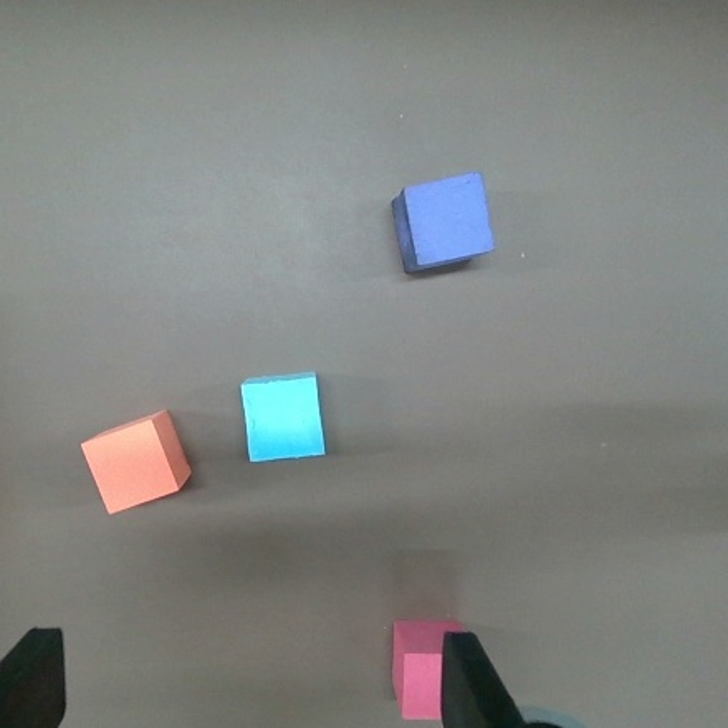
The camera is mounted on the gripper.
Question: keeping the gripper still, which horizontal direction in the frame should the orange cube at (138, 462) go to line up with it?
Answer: Right

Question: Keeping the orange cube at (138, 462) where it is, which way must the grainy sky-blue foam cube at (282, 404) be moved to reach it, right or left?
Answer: Left

